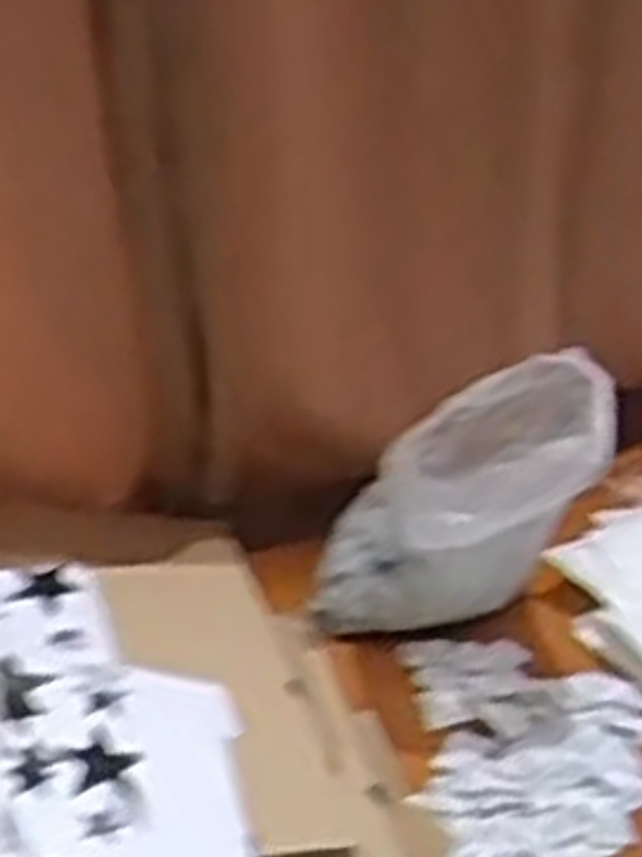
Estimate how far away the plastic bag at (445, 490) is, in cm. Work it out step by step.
Edge pixels: (579, 347), (371, 632)
Real size ~ 27.8 cm
Size in the image = sqrt((579 - 371)**2 + (632 - 347)**2) = 353 px
Focal length ~ 1560 px
Distance from the camera = focal length * real size / size in the image = 1560 * 27.8 / 353 = 122.9 cm
